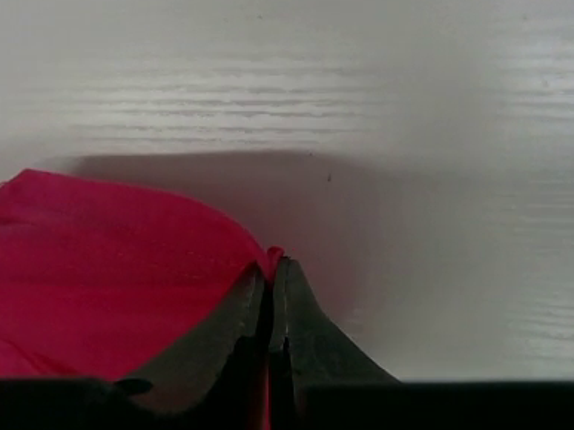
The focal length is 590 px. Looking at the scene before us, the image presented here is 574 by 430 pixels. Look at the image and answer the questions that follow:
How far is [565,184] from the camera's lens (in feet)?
0.635

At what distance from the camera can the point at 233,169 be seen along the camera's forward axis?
22.0 centimetres

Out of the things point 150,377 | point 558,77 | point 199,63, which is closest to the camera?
point 150,377

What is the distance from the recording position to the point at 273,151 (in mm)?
215

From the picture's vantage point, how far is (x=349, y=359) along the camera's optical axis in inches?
3.33

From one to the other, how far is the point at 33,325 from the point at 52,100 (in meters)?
0.093

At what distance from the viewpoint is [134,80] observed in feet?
0.733

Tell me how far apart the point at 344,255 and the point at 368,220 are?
16mm

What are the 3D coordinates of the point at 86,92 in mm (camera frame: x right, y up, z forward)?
(-79, 48, 229)

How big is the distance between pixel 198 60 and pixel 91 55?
0.044m

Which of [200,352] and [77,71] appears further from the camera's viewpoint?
[77,71]

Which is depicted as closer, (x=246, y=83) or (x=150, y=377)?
(x=150, y=377)

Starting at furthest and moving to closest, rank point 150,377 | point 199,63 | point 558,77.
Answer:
point 199,63 → point 558,77 → point 150,377

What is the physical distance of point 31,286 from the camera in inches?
9.43

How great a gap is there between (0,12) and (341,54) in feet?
0.457

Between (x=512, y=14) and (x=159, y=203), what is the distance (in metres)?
0.140

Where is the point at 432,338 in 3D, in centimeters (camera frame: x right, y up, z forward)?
(5.3, -4.5, 21.6)

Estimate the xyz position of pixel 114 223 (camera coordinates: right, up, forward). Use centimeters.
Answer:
(-6.6, -0.3, 22.4)

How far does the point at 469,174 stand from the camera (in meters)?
0.200

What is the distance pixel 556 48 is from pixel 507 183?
4.6 cm

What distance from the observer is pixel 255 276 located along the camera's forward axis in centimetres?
12.8

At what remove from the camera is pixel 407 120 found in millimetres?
202
